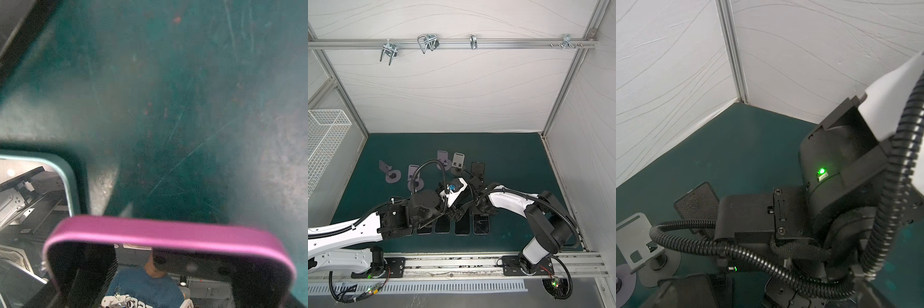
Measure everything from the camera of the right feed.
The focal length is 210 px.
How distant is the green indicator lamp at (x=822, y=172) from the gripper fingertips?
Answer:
around 8 centimetres
